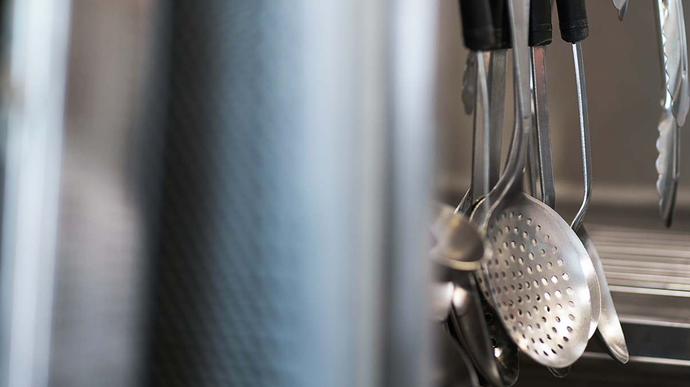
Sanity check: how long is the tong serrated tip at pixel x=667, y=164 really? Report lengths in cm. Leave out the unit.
8.6
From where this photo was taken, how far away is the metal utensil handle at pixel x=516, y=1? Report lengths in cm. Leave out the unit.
85.4
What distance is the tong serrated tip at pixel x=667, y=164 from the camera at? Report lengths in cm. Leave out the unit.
96.9
